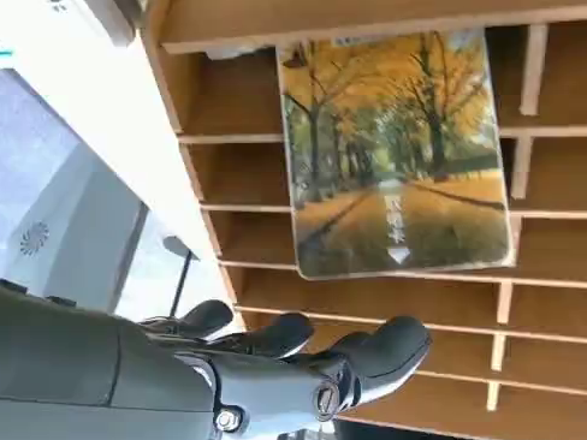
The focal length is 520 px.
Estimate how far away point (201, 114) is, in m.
0.16
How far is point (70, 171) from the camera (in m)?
1.42
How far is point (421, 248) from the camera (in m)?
0.13
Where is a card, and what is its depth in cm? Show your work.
Location: (392, 152)
Edges: (288, 163), (499, 145)
Span in pixels = √((499 - 288)² + (163 - 145)²) = 212 px
True span ≈ 5.4 cm
Depth = focal length × true span / span in pixels = 520 × 5.4 / 212 = 13.2 cm
